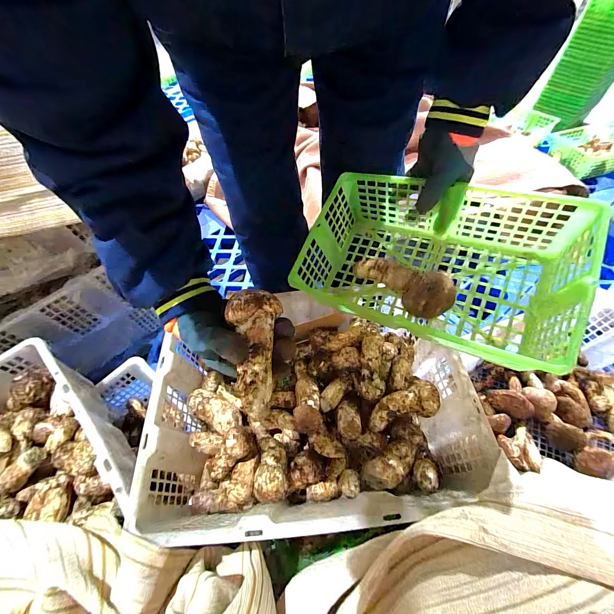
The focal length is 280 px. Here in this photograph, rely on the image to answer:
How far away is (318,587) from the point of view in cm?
36.7

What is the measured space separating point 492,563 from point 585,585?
0.08 m

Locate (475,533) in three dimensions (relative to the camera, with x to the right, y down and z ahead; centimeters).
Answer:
(17.0, 22.9, 28.8)

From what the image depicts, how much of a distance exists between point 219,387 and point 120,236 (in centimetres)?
32.3

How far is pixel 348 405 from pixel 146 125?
46.0cm

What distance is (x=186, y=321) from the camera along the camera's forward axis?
31.9 centimetres

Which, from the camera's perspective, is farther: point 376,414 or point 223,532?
point 376,414

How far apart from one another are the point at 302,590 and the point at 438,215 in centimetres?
55.8

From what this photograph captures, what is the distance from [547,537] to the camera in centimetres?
28.5

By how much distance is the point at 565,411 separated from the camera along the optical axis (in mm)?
628

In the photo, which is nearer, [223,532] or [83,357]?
[223,532]

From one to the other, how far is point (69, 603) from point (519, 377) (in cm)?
86.5

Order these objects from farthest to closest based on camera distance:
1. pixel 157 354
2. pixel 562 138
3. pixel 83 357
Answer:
1. pixel 562 138
2. pixel 157 354
3. pixel 83 357

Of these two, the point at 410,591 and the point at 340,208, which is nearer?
the point at 410,591

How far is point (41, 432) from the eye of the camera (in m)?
0.47

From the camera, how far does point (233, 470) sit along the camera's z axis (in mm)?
449

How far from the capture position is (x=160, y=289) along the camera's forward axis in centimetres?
31.2

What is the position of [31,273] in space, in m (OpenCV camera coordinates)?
(-0.525, -0.064, 0.542)

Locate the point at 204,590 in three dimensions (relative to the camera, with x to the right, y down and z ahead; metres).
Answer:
(-0.109, 0.303, 0.304)

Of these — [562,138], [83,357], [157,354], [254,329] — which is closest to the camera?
[254,329]

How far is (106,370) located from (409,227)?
83.7 cm

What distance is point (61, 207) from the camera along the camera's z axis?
45.1cm

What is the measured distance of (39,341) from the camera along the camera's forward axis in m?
0.51
